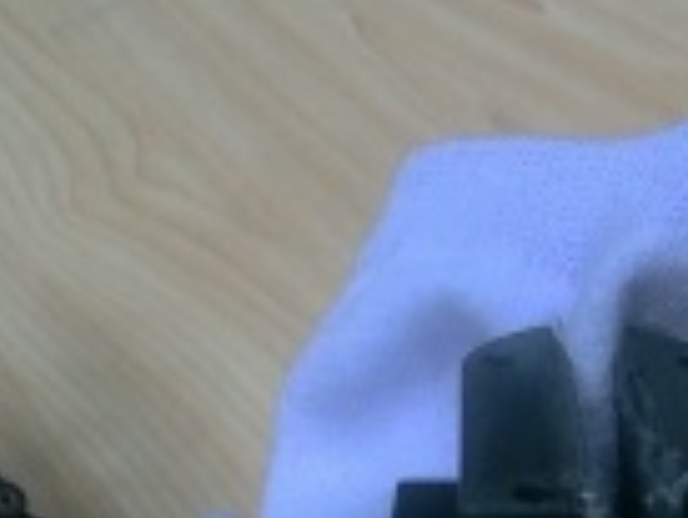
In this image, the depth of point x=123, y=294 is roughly three hundred sixty-five millimetres.
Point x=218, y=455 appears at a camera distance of three hundred eight millimetres.
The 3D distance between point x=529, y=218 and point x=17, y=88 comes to four hundred one millimetres.
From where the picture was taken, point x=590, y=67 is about three hundred ninety-three millimetres away.
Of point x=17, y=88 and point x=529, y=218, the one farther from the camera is point x=17, y=88.
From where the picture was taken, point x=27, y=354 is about three hundred fifty-five millimetres away.
